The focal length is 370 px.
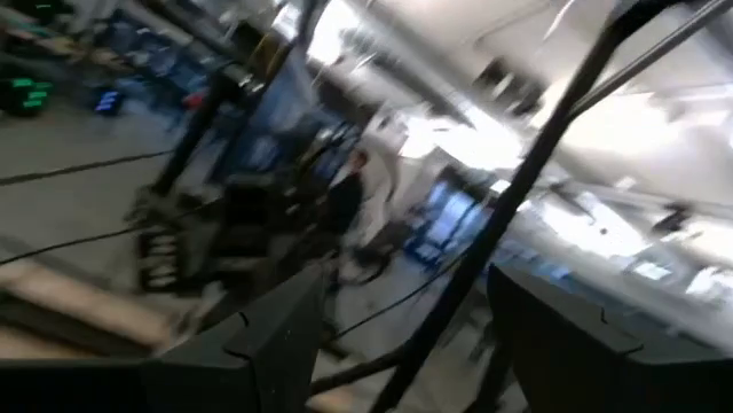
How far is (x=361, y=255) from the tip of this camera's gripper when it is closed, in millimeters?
4274

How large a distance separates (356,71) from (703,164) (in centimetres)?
351.2

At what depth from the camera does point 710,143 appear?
283.8 centimetres

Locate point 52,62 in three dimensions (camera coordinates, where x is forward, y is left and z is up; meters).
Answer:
(3.927, 3.391, 1.577)

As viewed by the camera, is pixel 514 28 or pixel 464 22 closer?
pixel 514 28

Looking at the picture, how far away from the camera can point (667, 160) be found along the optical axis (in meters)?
3.229

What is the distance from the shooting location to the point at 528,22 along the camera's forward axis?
2813mm

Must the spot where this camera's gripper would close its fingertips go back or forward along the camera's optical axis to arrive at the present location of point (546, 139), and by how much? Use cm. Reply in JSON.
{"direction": "forward", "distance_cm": 63.2}

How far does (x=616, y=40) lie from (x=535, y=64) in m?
2.856

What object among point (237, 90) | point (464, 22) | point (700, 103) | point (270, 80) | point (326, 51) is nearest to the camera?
point (270, 80)

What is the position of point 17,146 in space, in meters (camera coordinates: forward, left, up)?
(3.058, 2.924, 0.532)

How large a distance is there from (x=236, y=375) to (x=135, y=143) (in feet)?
18.214

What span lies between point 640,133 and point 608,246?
5.948ft

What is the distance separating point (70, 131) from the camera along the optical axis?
156.65 inches

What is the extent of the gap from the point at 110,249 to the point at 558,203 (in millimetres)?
4631

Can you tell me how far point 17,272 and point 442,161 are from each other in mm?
4197

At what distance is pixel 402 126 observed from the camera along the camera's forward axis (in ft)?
15.185

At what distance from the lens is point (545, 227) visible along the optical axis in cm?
458.1

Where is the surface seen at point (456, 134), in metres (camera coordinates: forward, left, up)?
(4.547, -1.065, 0.923)

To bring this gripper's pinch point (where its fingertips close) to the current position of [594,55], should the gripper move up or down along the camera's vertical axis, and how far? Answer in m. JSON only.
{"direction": "up", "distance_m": 0.328}

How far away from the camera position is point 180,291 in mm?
332

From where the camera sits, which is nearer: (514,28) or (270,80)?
(270,80)

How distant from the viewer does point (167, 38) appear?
14.757 ft

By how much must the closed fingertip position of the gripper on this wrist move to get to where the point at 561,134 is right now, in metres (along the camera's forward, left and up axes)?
(0.638, -0.380, 0.172)

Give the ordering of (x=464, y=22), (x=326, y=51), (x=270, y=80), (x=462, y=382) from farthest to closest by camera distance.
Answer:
1. (x=326, y=51)
2. (x=462, y=382)
3. (x=464, y=22)
4. (x=270, y=80)

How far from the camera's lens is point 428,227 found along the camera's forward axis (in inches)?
179.89

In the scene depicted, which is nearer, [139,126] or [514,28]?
[514,28]
